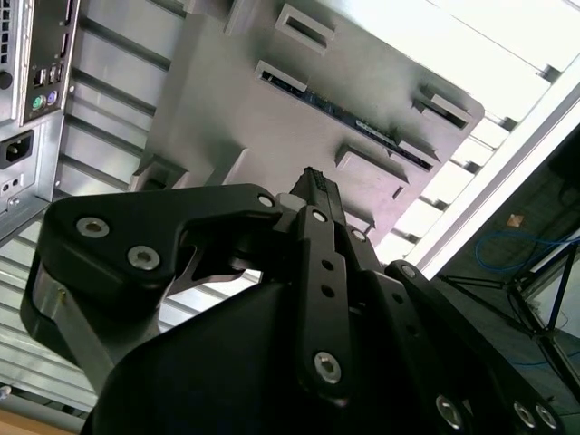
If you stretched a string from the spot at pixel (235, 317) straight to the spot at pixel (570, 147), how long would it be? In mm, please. 1277
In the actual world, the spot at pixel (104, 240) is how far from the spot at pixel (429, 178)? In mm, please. 260
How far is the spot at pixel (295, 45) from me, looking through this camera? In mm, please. 244
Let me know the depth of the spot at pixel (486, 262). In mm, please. 1276
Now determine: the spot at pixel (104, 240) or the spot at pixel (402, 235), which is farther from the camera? spot at pixel (402, 235)
